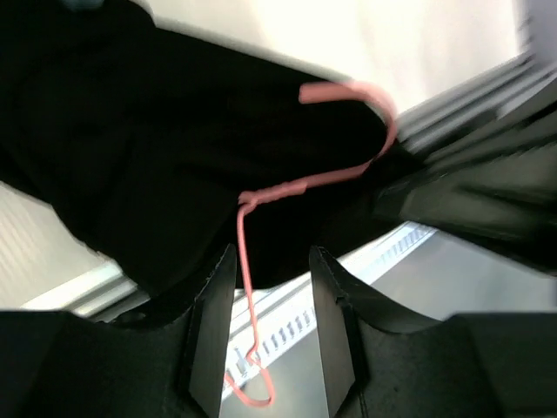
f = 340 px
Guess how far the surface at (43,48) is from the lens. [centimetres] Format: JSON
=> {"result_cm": 22.1}
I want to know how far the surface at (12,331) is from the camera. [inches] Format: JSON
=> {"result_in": 1.3}
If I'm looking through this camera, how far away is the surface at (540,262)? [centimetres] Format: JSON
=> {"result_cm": 12.8}
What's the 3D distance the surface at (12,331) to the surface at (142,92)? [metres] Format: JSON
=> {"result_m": 0.247}
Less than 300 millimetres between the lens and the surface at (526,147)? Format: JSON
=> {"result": true}
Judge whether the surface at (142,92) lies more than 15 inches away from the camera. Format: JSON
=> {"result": false}
